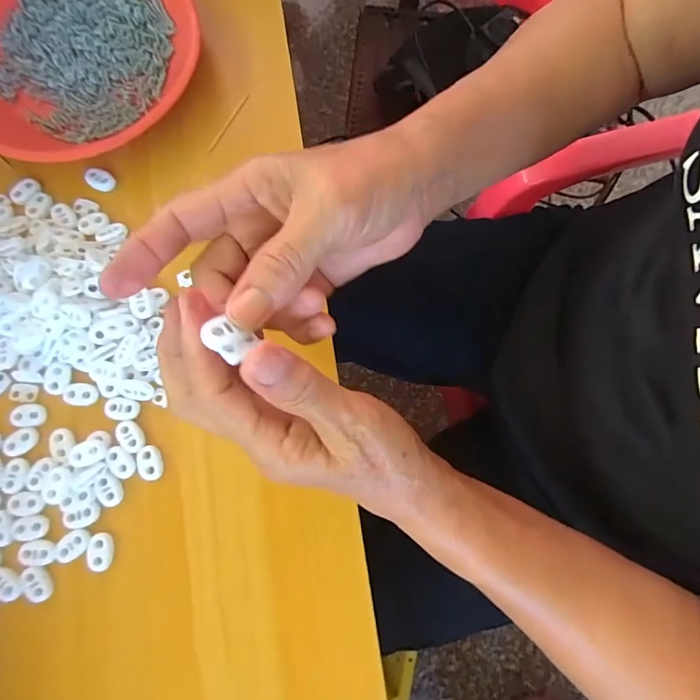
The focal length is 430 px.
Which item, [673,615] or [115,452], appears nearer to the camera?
[673,615]

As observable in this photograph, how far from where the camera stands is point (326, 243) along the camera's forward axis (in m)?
0.186

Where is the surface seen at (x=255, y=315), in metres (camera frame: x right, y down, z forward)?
(-0.041, -0.015, 0.186)

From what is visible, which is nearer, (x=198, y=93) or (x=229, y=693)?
(x=229, y=693)

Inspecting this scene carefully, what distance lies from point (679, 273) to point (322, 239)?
0.568ft

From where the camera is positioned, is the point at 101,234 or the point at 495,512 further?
the point at 101,234

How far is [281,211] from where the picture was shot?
19.9 centimetres

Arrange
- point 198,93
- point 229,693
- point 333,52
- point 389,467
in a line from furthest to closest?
point 333,52 → point 198,93 → point 229,693 → point 389,467

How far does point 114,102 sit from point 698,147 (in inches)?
15.12

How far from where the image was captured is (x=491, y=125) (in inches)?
9.39

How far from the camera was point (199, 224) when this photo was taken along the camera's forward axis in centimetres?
19.9

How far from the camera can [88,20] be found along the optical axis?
0.349 metres

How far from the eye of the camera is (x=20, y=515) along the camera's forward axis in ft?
0.916

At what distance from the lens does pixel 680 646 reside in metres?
0.227

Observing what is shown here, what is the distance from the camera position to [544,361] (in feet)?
1.213

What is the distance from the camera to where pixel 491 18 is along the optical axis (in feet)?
1.818

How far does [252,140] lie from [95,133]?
121 mm

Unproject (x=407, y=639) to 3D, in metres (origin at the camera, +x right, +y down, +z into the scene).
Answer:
(0.052, 0.263, 0.395)

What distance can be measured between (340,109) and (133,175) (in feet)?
2.447

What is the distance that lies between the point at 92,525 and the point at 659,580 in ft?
1.139

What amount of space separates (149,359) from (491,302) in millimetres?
299

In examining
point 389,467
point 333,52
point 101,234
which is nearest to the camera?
point 389,467

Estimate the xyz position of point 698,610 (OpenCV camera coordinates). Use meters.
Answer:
(0.191, 0.143, 0.238)
